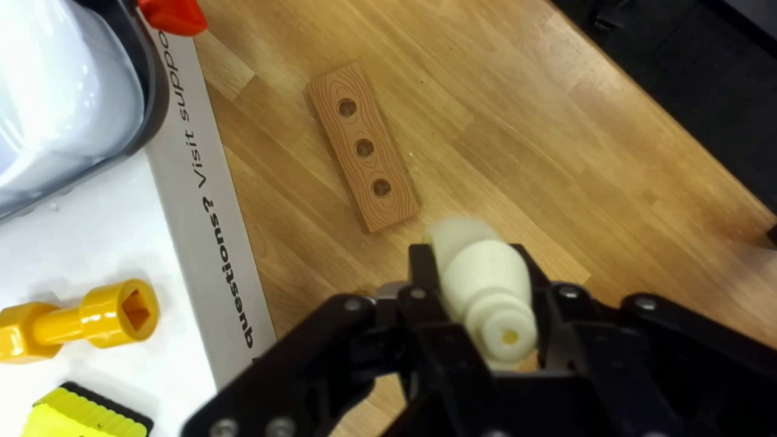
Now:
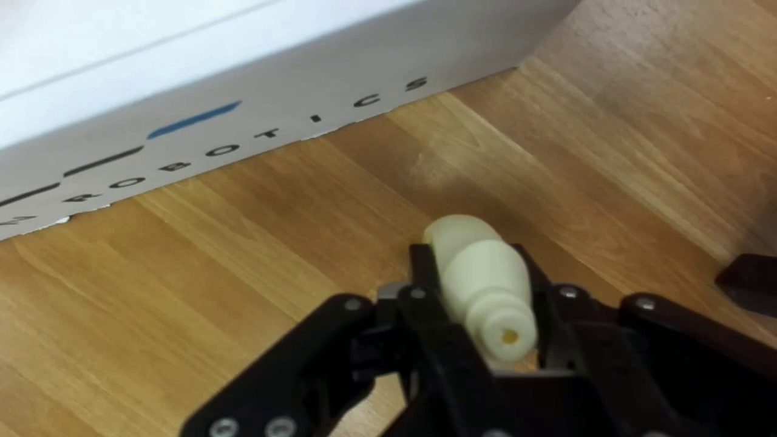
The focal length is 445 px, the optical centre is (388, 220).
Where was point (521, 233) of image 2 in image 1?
out of view
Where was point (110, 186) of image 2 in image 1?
out of view
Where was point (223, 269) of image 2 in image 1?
out of view
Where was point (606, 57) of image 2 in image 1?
hidden
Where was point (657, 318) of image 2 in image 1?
on the gripper
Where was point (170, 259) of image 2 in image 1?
out of view
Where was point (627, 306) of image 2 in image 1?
on the gripper
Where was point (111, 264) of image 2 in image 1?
out of view
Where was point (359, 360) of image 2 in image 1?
on the gripper
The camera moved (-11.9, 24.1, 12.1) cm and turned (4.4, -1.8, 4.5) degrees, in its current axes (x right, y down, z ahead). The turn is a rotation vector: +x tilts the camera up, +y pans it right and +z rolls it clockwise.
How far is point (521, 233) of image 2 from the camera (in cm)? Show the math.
In image 1: out of view, so can't triangulate
Estimated depth: about 21.2 cm
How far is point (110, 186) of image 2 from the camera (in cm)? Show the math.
In image 1: out of view, so can't triangulate
Estimated depth: about 17.6 cm
